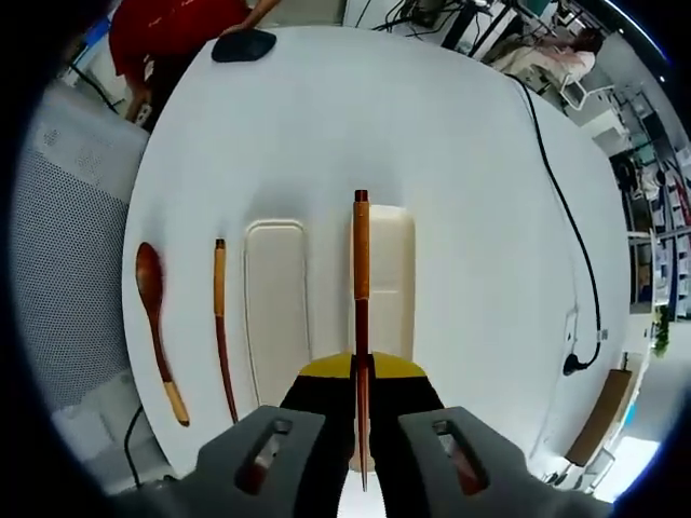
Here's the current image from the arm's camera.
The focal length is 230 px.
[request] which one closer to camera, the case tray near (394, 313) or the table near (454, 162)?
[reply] the case tray
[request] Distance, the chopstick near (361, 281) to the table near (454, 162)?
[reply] 7.0 inches
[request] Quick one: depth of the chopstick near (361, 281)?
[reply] 4.7 inches
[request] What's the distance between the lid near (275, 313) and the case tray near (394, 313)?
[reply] 3.7 inches
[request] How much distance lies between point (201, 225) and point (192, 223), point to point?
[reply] 0.4 inches
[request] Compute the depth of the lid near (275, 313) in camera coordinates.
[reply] 6.7 inches
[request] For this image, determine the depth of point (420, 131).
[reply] 8.4 inches
